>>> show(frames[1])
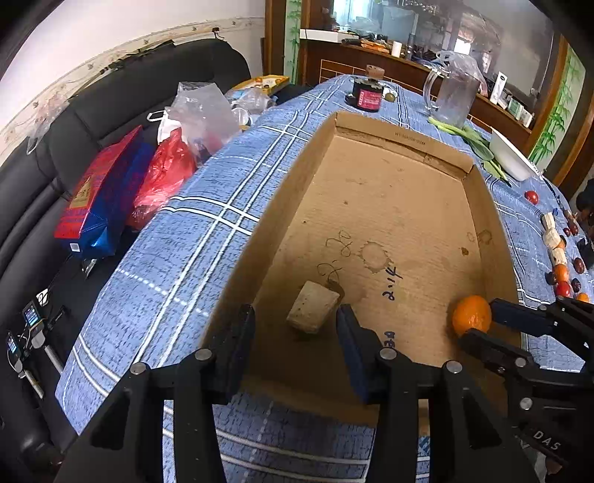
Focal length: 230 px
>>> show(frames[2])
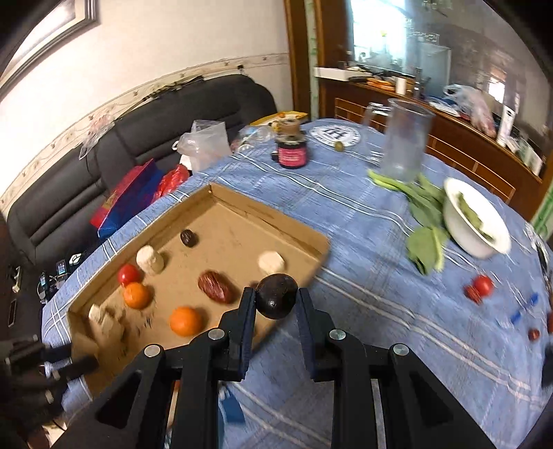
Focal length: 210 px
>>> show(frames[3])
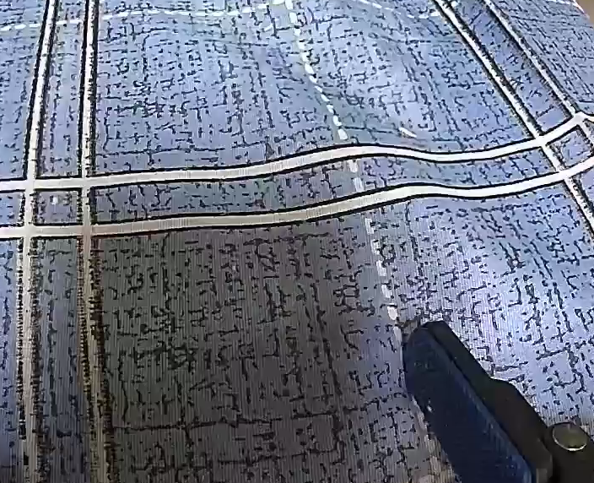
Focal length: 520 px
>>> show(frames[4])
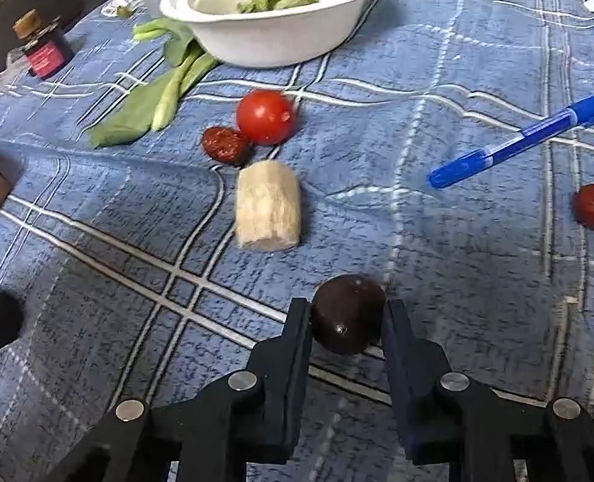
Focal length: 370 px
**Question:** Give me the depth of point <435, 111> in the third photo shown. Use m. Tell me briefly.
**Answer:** It's roughly 0.160 meters from the lens.

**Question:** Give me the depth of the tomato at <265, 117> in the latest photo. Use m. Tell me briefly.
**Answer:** Close to 0.174 meters.

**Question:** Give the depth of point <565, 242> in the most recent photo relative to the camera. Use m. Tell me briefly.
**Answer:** The depth is 0.122 meters.

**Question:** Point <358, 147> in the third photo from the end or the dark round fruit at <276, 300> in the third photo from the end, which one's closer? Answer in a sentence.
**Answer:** The nearer one is the dark round fruit at <276, 300> in the third photo from the end.

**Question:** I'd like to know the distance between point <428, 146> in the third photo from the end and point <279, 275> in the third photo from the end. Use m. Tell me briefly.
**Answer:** About 0.886 meters.

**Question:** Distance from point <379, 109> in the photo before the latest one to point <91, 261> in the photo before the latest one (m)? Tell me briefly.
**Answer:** My estimate is 0.097 meters.

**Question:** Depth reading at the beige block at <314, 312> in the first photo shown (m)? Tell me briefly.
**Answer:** Close to 0.121 meters.

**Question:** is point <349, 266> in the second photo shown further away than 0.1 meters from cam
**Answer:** yes

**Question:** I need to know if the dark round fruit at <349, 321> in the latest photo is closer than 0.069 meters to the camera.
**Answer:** no

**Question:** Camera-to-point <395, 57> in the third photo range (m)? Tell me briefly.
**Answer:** 0.166 meters from the camera.

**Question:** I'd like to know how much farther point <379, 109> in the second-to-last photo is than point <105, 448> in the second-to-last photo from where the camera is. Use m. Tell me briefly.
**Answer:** by 0.058 meters

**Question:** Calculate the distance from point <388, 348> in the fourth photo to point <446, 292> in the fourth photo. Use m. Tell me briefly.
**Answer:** My estimate is 0.042 meters.

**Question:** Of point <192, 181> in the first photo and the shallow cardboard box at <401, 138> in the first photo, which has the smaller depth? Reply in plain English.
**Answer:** Point <192, 181> in the first photo, by the look of it.

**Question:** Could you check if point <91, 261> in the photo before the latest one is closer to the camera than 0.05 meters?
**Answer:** no

